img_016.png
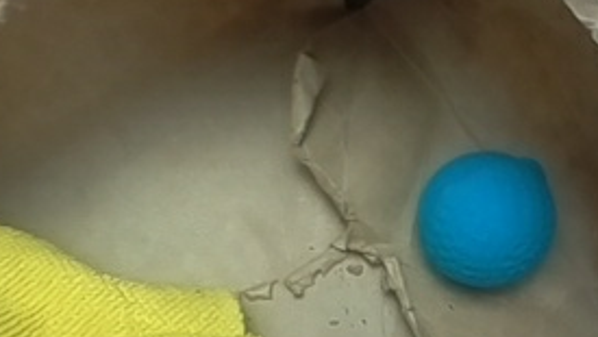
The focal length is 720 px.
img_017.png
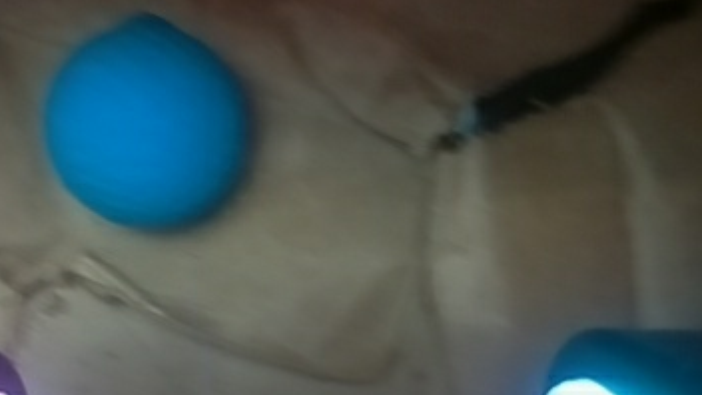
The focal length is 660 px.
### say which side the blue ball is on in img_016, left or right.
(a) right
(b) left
a

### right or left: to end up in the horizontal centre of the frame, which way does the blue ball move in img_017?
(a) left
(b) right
b

